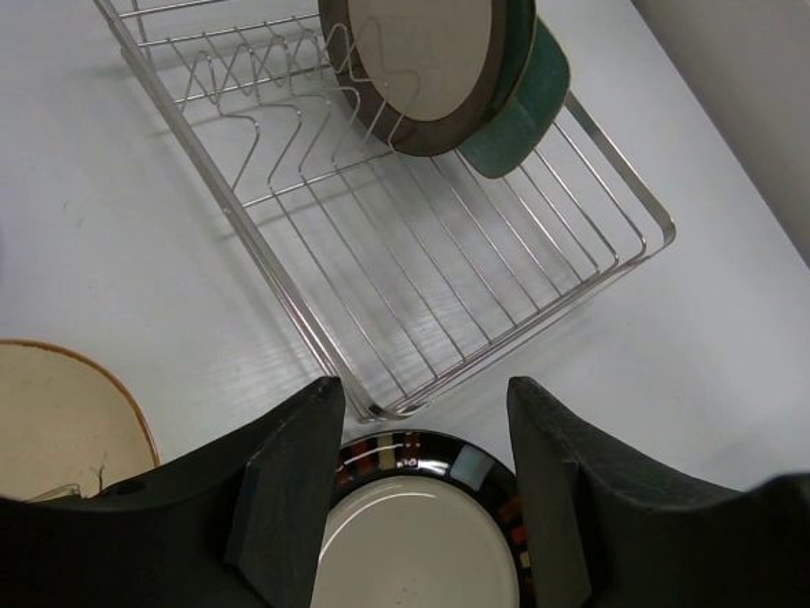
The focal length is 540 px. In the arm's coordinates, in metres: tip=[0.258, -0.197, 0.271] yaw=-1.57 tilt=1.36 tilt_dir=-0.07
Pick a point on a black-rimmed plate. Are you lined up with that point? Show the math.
Black-rimmed plate: pixel (427, 567)
Where the gripper would land if lowered straight down: (312, 509)
Gap right in the image: about 0.082 m
Gap up in the image: about -0.037 m
Image right, in the arm's axes = (cos(yaw), sin(yaw)) = (cos(-1.57), sin(-1.57)) = (0.001, -1.000)
Image up, in the arm's axes = (-sin(yaw), cos(yaw)) = (1.000, 0.001)
Move = gap right * image right + gap up * image up = 0.082 * (0.001, -1.000) + (-0.037) * (1.000, 0.001) = (-0.037, -0.082) m
New position = tip + move = (0.258, -0.197) + (-0.037, -0.082) = (0.221, -0.279) m
Length of the move = sqrt((-0.037)^2 + (-0.082)^2) = 0.090 m
Lined up (within 0.02 m)? 0.090 >= 0.02, so no
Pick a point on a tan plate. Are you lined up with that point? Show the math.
Tan plate: pixel (74, 432)
Where the gripper would land if lowered straight down: (312, 509)
Gap right in the image: about -0.152 m
Gap up in the image: about 0.037 m
Image right, in the arm's axes = (cos(yaw), sin(yaw)) = (cos(-1.57), sin(-1.57)) = (0.001, -1.000)
Image up, in the arm's axes = (-sin(yaw), cos(yaw)) = (1.000, 0.001)
Move = gap right * image right + gap up * image up = -0.152 * (0.001, -1.000) + 0.037 * (1.000, 0.001) = (0.037, 0.152) m
New position = tip + move = (0.258, -0.197) + (0.037, 0.152) = (0.295, -0.045) m
Length of the move = sqrt(0.037^2 + 0.152^2) = 0.156 m
Lined up (within 0.02 m)? 0.156 >= 0.02, so no
